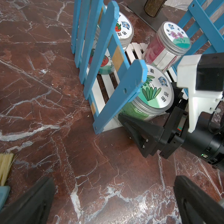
Operator: Length of the straight line joining the shelf near <98, 56> and the spot at <174, 47>?
Robot: The distance is about 19.4 cm.
Operator: i need the depth for the shelf near <98, 56>
Robot: Somewhere near 17.2 cm.
Operator: Where along the depth axis is the spot at <174, 47>, counting from the camera?
Robot: The spot at <174, 47> sits about 27.1 cm away.
